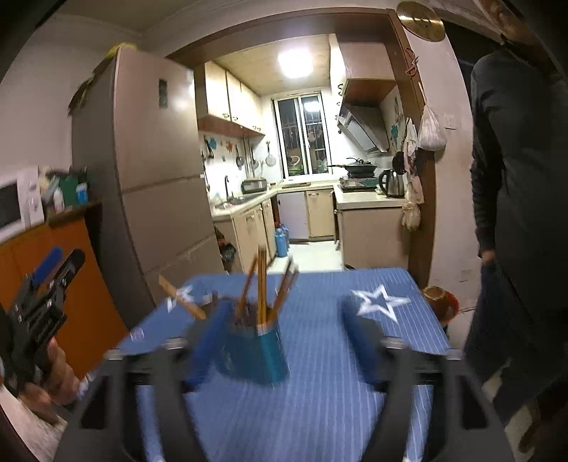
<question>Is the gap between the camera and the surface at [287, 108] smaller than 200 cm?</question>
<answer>no</answer>
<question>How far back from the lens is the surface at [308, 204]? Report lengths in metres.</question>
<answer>about 2.910 m</answer>
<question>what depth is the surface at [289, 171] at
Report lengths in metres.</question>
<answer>about 3.401 m</answer>
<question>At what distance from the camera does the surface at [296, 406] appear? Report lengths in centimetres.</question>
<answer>about 27.5 cm</answer>
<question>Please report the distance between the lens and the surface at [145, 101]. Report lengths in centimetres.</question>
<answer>about 68.1 cm</answer>
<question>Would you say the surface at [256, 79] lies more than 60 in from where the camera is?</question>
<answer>yes</answer>
